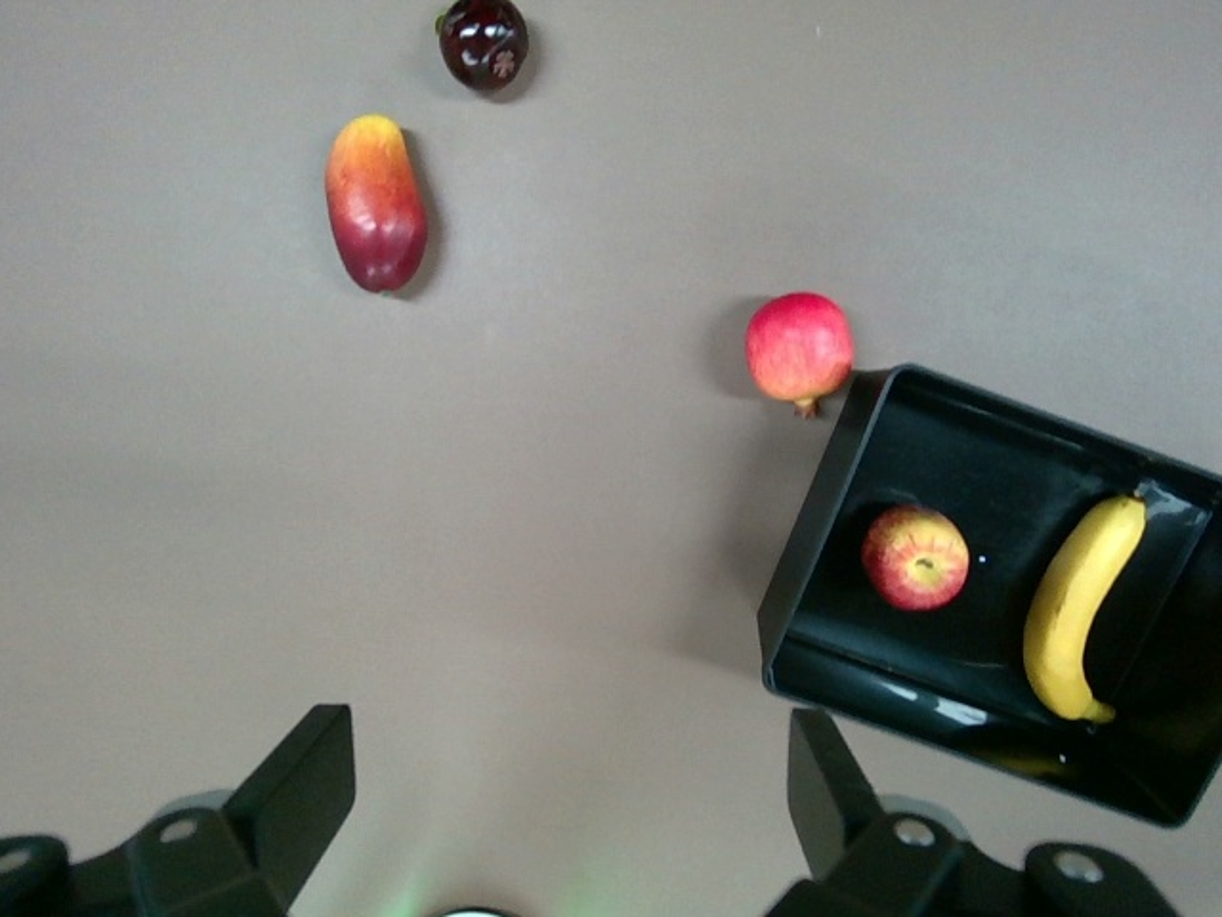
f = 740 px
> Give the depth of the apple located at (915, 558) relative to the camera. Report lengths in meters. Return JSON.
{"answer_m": 0.527}
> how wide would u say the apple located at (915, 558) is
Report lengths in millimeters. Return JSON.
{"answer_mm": 78}
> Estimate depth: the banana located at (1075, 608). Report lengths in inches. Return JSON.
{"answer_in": 21.7}
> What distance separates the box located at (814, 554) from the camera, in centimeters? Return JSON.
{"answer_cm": 49.8}
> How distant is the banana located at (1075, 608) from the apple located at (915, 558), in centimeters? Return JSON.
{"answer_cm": 14.0}
